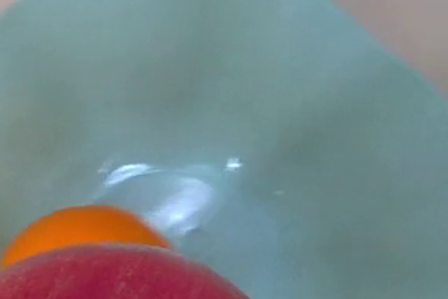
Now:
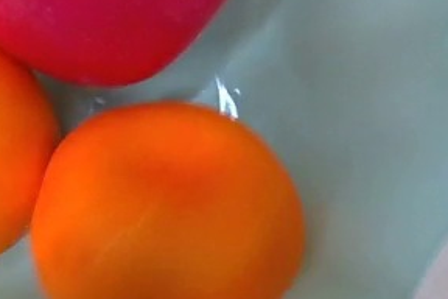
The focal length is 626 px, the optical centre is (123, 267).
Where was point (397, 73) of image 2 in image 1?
[415, 276]
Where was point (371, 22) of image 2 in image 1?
[400, 238]
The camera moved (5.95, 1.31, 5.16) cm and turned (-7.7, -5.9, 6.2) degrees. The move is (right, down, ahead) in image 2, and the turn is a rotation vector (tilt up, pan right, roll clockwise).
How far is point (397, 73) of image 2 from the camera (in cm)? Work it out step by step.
In image 1: (415, 276)
Lens distortion: small
Without the rotation = (415, 276) rotated by (7.7, 5.9, -6.2) degrees = (496, 152)
Shift in x = 496 - 397 = 99 px
Pixels from centre = 496 - 123 = 373 px
Depth = (focal length × move right - pixels from centre × move ahead) / shift = (626 × 5.95 - 373 × 5.16) / 99 = (3724.7 - 1924.68) / 99 = 1800.02 / 99 = 18.2 cm
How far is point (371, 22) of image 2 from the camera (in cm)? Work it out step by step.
In image 1: (400, 238)
Lens distortion: small
Without the rotation = (400, 238) rotated by (7.7, 5.9, -6.2) degrees = (477, 113)
Shift in x = 477 - 371 = 106 px
Pixels from centre = 477 - 123 = 354 px
Depth = (focal length × move right - pixels from centre × move ahead) / shift = (626 × 5.95 - 354 × 5.16) / 106 = (3724.7 - 1826.64) / 106 = 1898.06 / 106 = 17.9 cm
